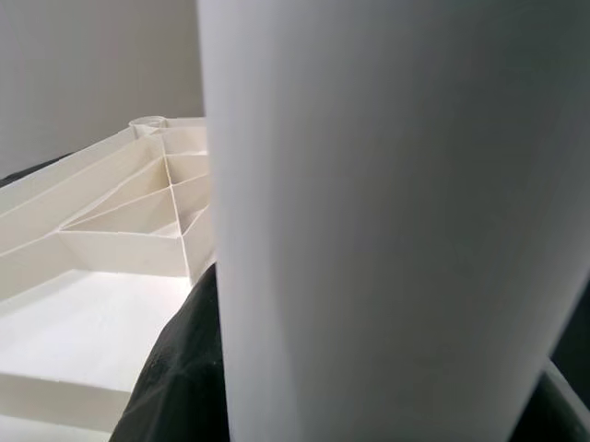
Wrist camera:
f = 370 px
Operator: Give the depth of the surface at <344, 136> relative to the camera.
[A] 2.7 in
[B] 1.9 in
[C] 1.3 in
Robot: B
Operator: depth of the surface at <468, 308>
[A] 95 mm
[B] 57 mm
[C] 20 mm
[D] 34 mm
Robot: B
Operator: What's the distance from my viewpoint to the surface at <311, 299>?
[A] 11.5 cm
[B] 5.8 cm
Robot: B
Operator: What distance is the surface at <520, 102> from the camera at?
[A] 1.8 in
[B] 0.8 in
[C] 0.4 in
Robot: A
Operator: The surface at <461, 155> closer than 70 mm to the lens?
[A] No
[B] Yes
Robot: B
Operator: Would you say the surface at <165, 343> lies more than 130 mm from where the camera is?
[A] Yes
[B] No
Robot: B
